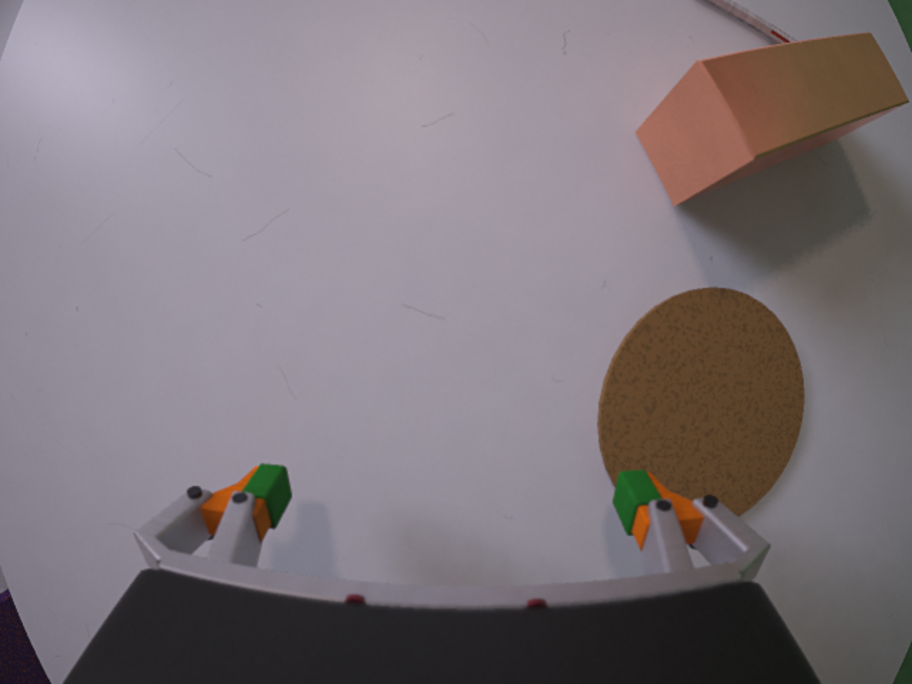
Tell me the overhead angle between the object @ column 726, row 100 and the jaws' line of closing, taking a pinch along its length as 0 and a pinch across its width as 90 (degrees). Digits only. 25
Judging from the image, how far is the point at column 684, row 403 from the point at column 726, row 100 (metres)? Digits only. 0.10
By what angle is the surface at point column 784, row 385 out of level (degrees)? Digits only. 0
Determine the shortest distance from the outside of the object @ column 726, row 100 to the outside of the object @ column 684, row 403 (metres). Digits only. 0.03
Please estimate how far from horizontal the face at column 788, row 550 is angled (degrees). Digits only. 0
